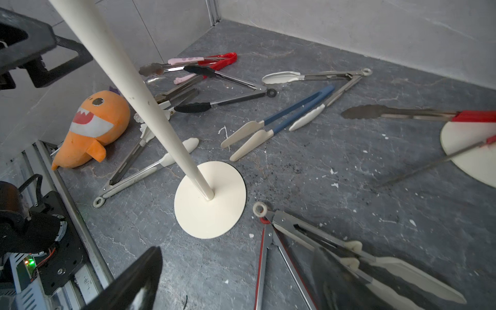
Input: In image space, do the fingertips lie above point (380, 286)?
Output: yes
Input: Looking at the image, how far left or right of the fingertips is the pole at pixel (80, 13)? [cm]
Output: 8.7 cm to the left
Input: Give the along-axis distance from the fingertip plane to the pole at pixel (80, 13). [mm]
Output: 53 mm
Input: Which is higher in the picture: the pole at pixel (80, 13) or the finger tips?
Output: the pole at pixel (80, 13)
